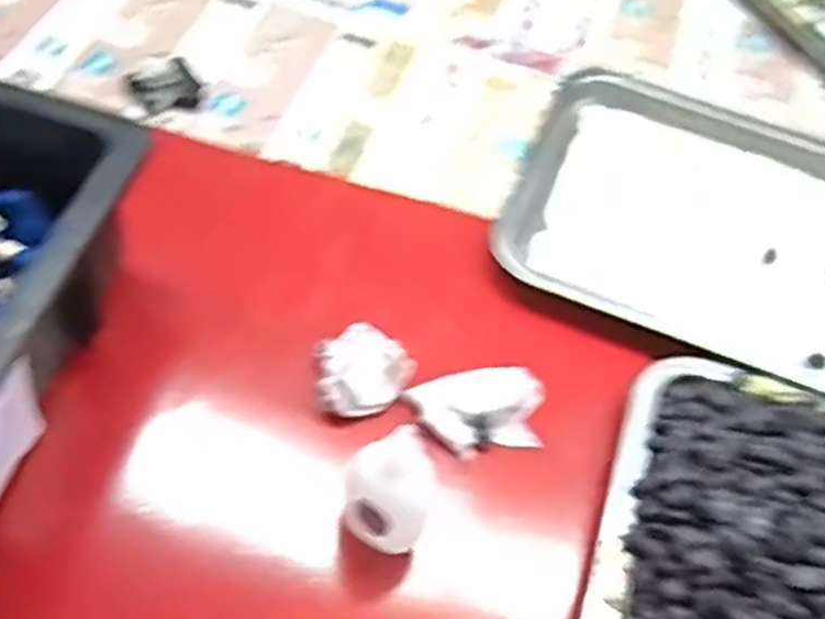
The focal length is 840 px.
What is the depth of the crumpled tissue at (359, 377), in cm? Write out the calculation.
Edge pixels: (315, 367), (416, 367)
Physical span ≈ 5.4 cm
Span in pixels = 416 - 315 = 101 px
Distance = focal length × physical span / span in pixels = 840 × 5.4 / 101 = 44.9 cm
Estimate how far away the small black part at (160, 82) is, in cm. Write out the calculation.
Edge pixels: (125, 86), (203, 86)
Physical span ≈ 5.3 cm
Span in pixels = 203 - 125 = 78 px
Distance = focal length × physical span / span in pixels = 840 × 5.3 / 78 = 57.1 cm
